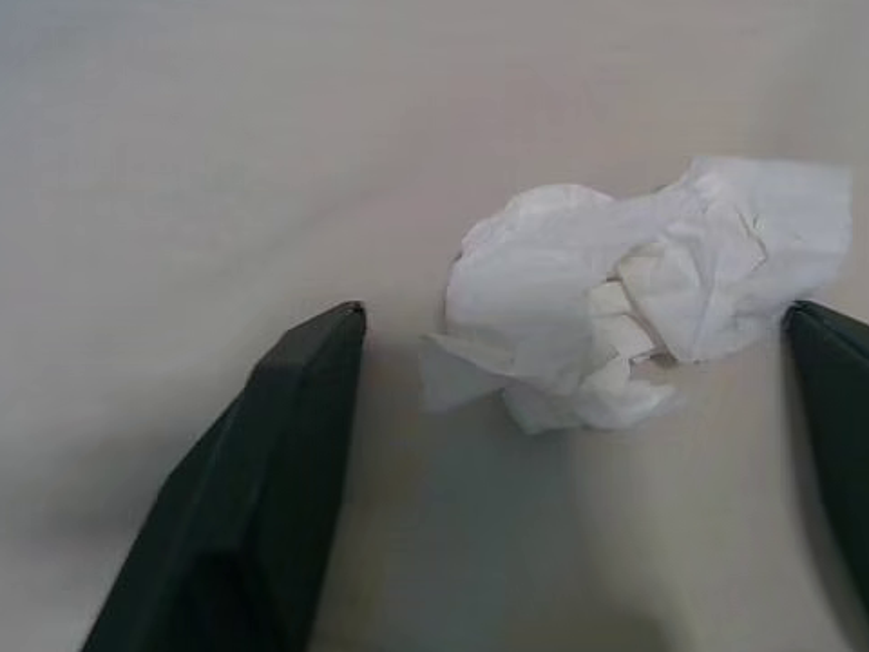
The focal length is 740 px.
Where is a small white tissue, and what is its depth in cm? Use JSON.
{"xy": [580, 283], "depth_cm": 10.0}
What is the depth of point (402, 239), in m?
0.11
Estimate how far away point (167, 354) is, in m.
0.10
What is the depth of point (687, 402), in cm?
10.1
